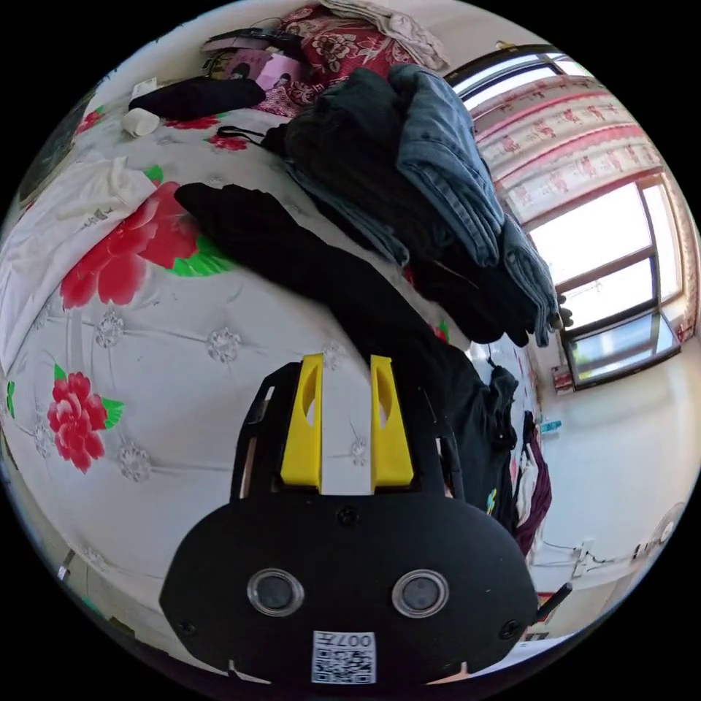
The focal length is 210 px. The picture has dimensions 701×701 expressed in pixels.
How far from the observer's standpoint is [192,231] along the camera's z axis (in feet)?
0.64

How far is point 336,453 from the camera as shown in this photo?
0.26 metres

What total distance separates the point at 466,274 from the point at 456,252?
0.08 m

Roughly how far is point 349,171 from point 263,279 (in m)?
0.25

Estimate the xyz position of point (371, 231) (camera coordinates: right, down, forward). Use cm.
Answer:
(3.9, -27.0, 39.4)

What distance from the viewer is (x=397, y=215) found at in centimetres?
35.8

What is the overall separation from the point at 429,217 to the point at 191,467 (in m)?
0.54

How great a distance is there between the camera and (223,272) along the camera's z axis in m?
0.22

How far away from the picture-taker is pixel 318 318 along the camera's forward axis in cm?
29.4

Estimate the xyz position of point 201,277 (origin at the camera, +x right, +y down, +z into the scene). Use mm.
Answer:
(-186, -97, 199)

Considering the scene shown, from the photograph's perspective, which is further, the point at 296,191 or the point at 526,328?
the point at 526,328

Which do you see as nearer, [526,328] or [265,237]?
[265,237]

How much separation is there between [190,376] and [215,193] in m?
0.25

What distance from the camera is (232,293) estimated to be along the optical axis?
0.729ft

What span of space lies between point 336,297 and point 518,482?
1.37 m

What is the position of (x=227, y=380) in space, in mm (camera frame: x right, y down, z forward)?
(-138, 25, 200)

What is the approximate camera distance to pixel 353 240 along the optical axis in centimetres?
39.4

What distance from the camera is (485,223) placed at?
0.30 m

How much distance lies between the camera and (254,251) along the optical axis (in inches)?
9.11

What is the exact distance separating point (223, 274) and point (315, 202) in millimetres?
270

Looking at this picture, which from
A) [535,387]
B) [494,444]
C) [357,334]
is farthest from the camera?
[535,387]

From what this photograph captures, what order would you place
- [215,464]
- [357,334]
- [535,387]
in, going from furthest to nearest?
[535,387], [357,334], [215,464]
